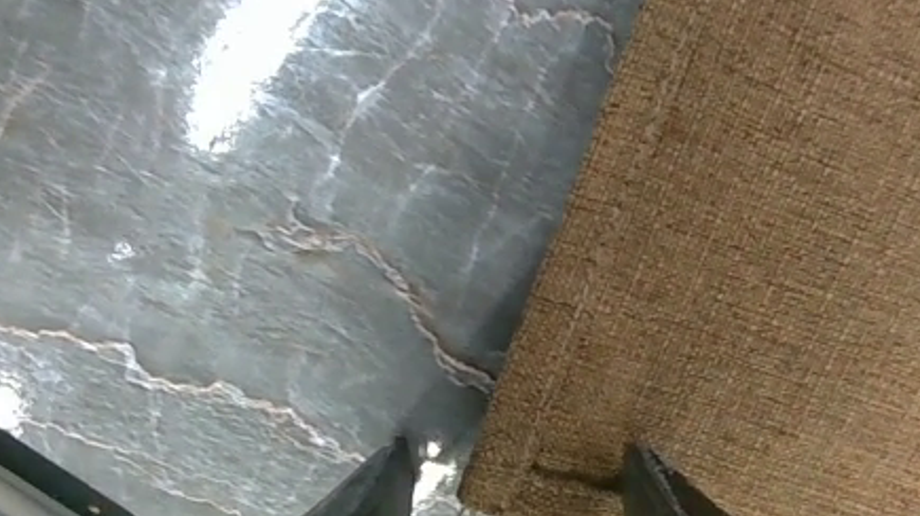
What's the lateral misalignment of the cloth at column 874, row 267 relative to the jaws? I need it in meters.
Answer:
right 0.061
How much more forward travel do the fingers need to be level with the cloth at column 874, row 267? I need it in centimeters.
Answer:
2.0
